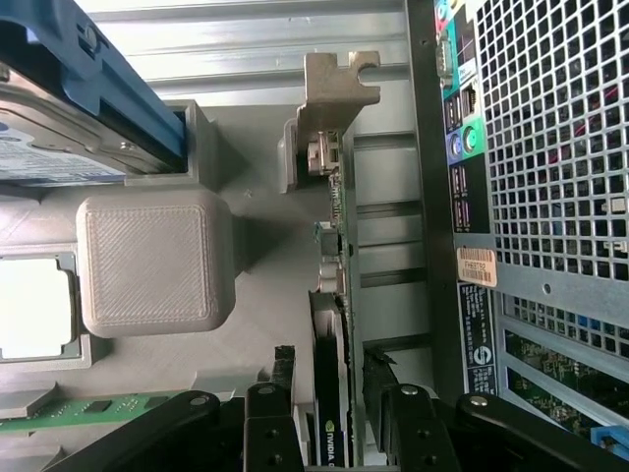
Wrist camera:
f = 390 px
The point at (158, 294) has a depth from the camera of 3in.
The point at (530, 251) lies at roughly 6in from the camera.
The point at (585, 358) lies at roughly 5in from the camera.
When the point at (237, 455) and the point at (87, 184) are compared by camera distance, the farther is the point at (87, 184).
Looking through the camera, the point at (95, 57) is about 4in away.
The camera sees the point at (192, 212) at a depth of 3in.
